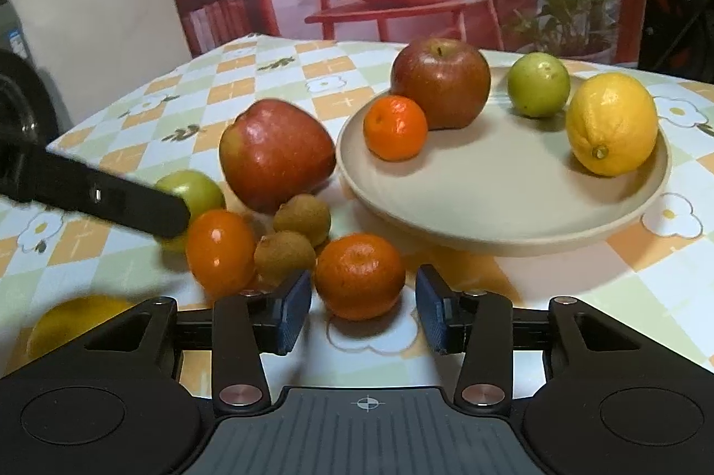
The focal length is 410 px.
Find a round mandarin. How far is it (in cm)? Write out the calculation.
Pixel: (360, 275)
Edge pixels: (317, 291), (404, 263)
Apparent size = sqrt((404 - 317)^2 + (291 - 263)^2) = 91 px
Actual size: about 3.2 cm
Depth = focal length * actual size / apparent size = 410 * 3.2 / 91 = 14.4 cm
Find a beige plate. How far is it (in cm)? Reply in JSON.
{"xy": [504, 212], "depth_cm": 20.1}
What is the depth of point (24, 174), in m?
0.085
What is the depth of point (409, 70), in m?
0.253
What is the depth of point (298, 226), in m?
0.195
